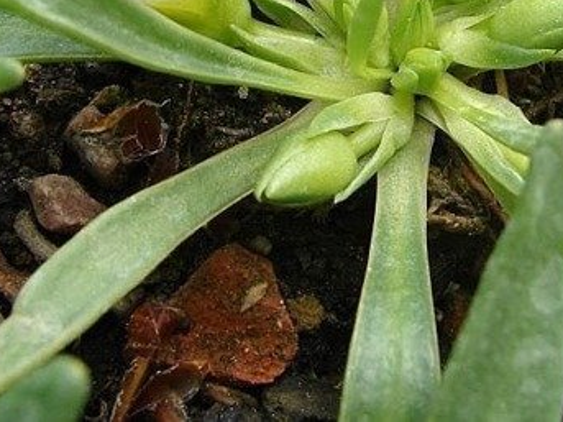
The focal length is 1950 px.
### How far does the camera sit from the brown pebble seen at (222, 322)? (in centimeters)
roughly 16.5 cm

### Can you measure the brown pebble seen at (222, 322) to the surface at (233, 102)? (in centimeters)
roughly 2.2 cm

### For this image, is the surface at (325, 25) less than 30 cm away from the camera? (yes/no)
yes

